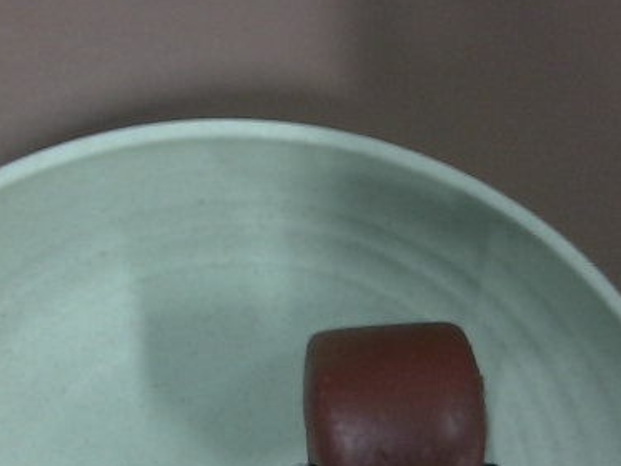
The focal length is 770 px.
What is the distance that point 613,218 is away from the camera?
0.568 ft

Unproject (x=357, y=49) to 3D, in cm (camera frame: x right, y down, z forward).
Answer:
(1.0, -4.0, 16.5)

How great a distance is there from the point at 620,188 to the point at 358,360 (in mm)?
75

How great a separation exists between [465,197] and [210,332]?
6.3cm

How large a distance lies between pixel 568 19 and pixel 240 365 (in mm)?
104

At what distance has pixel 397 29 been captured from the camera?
0.541ft

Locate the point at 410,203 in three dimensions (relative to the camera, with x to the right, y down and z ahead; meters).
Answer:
(0.020, -0.006, 0.153)

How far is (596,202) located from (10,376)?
13.4cm

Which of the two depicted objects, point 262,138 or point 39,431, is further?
point 39,431

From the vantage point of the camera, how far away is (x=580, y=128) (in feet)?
0.556

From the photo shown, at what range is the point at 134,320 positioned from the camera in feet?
0.549

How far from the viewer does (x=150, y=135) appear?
139mm

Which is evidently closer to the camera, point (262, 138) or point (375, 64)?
point (262, 138)

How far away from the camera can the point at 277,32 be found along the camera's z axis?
16.4 centimetres

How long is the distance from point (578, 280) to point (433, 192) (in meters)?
0.034

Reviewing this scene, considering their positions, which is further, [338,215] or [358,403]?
[338,215]

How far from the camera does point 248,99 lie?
16.6cm

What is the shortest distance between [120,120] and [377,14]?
0.059 metres

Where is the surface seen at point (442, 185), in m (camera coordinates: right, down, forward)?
(0.025, -0.009, 0.147)

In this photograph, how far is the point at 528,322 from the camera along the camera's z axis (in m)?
0.163

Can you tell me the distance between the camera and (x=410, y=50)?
16.6 cm
